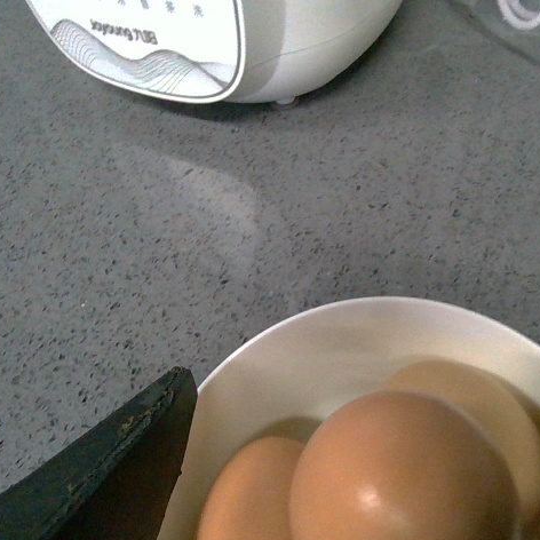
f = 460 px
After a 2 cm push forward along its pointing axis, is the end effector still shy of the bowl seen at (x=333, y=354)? Yes.
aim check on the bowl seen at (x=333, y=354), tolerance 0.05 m Yes.
